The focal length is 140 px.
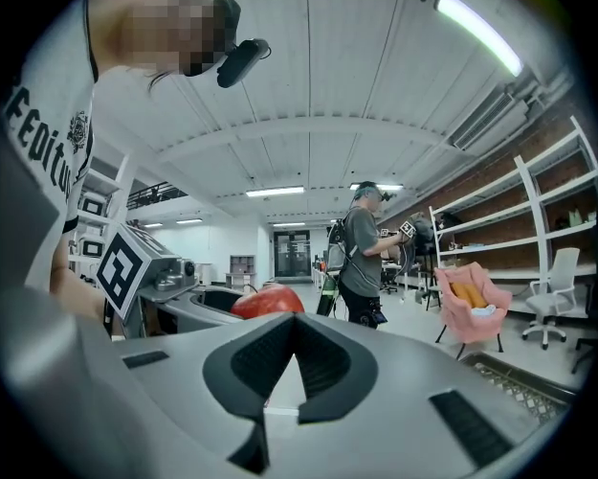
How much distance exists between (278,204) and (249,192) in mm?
1399

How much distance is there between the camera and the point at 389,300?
2.56 m

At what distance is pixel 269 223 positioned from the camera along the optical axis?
4.31 metres

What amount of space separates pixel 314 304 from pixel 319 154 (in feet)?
8.66

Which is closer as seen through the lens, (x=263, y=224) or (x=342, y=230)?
(x=342, y=230)

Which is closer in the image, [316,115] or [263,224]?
[316,115]

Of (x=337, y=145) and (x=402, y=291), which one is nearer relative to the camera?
(x=337, y=145)

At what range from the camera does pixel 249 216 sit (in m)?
3.95

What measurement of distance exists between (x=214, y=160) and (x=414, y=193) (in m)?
4.33

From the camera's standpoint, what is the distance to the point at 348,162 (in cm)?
219.8

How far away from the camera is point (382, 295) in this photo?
297.1 centimetres

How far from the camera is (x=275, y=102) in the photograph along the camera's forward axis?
1176 millimetres

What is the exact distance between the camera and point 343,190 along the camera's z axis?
3.04m

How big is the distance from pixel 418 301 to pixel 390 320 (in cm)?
91.6

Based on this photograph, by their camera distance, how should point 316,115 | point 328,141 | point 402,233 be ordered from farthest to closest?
1. point 328,141
2. point 316,115
3. point 402,233

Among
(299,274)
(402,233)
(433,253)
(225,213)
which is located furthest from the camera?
(299,274)

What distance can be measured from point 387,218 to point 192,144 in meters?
5.00

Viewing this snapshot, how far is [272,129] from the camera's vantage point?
1.38m

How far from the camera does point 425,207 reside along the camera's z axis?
2.75m

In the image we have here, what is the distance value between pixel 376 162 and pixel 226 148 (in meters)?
2.42

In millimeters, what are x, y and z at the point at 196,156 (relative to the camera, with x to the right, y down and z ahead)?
(-1570, -1266, 1770)

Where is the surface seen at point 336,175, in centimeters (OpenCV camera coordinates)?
(71.5, -122.0, 260.0)

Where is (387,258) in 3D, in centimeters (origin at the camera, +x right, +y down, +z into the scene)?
(270.1, 57.2, 399.3)
